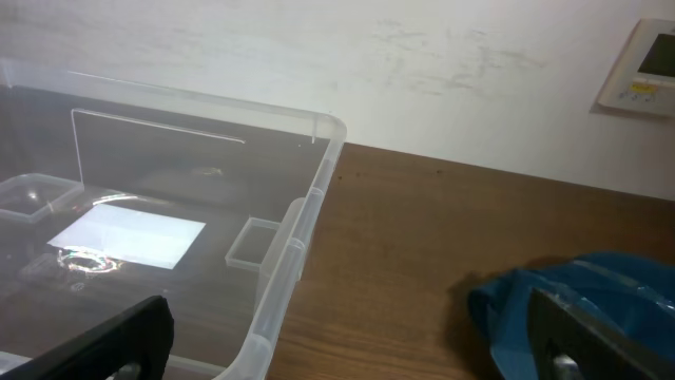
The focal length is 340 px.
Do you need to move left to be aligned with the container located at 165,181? yes
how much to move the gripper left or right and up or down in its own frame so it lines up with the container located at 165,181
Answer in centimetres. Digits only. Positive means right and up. -19.3, -8.0
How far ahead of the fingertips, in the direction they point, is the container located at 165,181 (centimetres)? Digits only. 27.9
